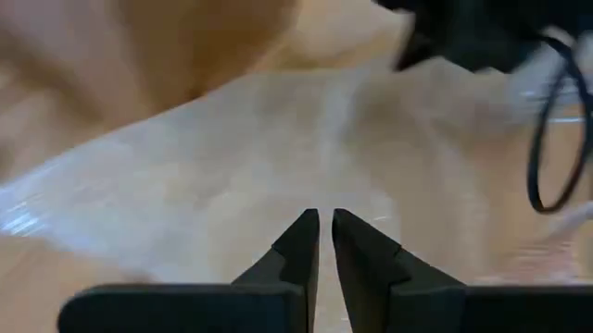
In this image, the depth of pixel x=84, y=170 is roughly 26.4 centimeters.
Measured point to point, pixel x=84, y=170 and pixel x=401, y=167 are 28.9 centimeters apart.
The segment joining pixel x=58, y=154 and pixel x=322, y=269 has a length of 26.1 centimeters.
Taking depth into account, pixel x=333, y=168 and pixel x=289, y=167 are 4.1 centimeters apart.
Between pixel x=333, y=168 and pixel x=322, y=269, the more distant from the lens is pixel x=333, y=168.
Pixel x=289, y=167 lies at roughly 28.5 centimeters from the camera.
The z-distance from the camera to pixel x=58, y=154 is 27.3 centimeters.
